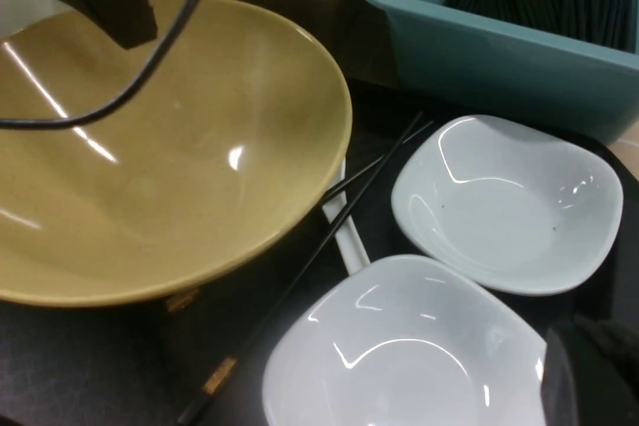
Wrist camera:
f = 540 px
> Suppose two copies of the bowl at [509, 196] slid sideways at the same speed in opposite directions. Which way, right or left, is the one that exits the photo first going?
Right.
> Viewed in portrait after an anticlockwise quarter-turn, does the bowl at [509, 196] lie toward the top or bottom?
Top.
